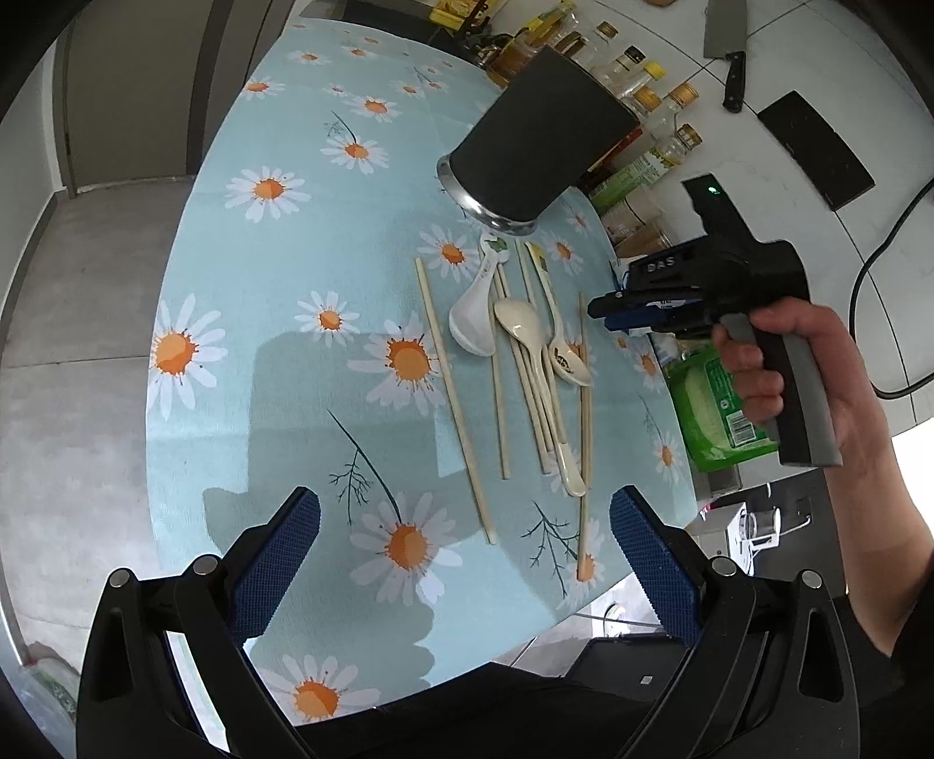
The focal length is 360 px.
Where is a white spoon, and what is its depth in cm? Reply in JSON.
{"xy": [517, 317], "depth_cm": 25.8}
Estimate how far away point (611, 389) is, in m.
0.32
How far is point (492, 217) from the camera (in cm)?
30.3
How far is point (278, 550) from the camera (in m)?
0.08
